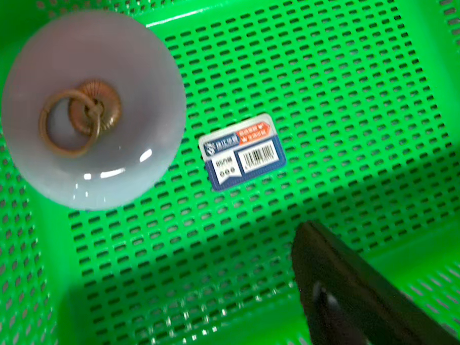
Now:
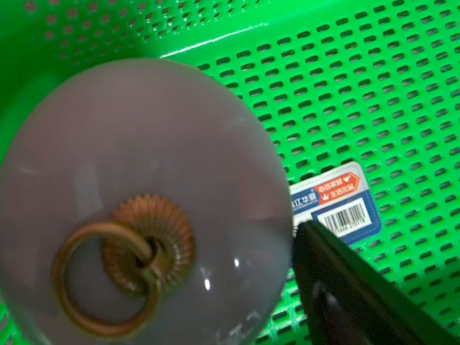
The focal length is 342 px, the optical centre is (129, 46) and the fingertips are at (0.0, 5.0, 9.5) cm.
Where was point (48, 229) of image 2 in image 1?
[38, 99]
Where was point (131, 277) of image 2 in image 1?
[84, 124]
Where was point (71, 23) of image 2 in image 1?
out of view
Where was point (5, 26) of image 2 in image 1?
out of view
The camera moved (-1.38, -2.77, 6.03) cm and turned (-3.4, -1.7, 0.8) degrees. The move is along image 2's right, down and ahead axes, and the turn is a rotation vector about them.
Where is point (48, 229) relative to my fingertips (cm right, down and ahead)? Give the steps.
Match in image 1: (38, 99)
Lens distortion: small
With the camera's turn undone = (38, 99) rotated by (3.4, 1.7, -0.8) degrees = (50, 79)
Parallax in y = 79 - 229 = -150 px
Pixels from centre = 79 - 46 = 33 px
Depth = (focal length * move down - pixels from centre * move ahead) / parallax = (342 * (-2.77) - 33 * 6.03) / (-150) = (-947.34 - 198.99) / (-150) = -1146.33 / (-150) = 7.6 cm
Right of the camera ~ -1.8 cm
Down from the camera ~ 3.8 cm
Offset = (right, down, depth) - fingertips = (-1.8, 3.8, 7.6) - (0.0, 5.0, 9.5) = (-1.8, -1.2, -1.9) cm
Between the fingers? no
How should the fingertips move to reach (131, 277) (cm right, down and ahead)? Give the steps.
Match in image 1: (84, 124)
Lens distortion: small
With the camera's turn undone = (84, 124) rotated by (3.4, 1.7, -0.8) degrees = (96, 103)
Parallax in y = 103 - 277 = -174 px
Pixels from centre = 103 - 46 = 57 px
Depth = (focal length * move down - pixels from centre * move ahead) / parallax = (342 * (-2.77) - 57 * 6.03) / (-174) = (-947.34 - 343.71) / (-174) = -1291.05 / (-174) = 7.4 cm
Right of the camera ~ 0.1 cm
Down from the camera ~ 4.7 cm
Offset = (right, down, depth) - fingertips = (0.1, 4.7, 7.4) - (0.0, 5.0, 9.5) = (0.1, -0.3, -2.1) cm
Between the fingers? maybe
